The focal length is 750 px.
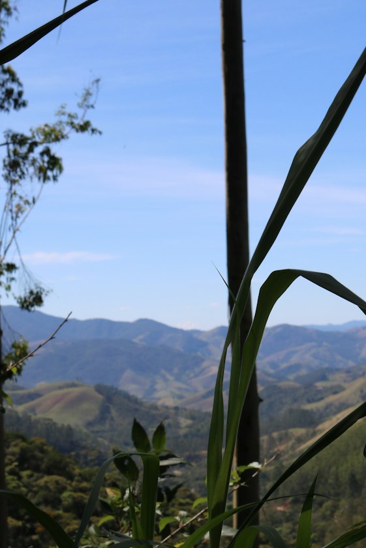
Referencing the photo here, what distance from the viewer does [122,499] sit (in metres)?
1.64

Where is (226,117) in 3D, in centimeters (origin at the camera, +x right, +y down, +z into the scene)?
(17, -61, 306)

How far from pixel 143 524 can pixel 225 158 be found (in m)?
2.72

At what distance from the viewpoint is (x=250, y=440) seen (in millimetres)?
2776

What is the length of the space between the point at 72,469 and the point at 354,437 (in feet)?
138

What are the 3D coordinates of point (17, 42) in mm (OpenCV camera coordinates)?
(-80, -111, 381)

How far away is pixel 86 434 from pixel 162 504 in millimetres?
61744

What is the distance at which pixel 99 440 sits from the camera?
59671 millimetres

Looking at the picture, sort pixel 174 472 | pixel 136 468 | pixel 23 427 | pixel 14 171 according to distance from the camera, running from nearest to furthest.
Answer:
1. pixel 136 468
2. pixel 174 472
3. pixel 14 171
4. pixel 23 427

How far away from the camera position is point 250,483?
7.54 ft

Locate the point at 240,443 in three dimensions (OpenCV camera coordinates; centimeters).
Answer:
(22, 65, 283)

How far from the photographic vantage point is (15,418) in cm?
4852

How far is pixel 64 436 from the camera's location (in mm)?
47964

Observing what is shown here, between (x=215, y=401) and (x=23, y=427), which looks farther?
(x=23, y=427)

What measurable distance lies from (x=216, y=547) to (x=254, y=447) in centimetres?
245

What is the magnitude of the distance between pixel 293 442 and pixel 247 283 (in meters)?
61.7

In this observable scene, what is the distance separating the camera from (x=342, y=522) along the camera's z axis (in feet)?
92.2

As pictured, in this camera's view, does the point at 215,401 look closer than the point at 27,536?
Yes

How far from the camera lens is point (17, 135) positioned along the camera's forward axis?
16.2 feet

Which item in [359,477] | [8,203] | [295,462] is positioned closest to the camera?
[295,462]

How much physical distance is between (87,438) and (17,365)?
5948cm

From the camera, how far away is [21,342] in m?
4.39
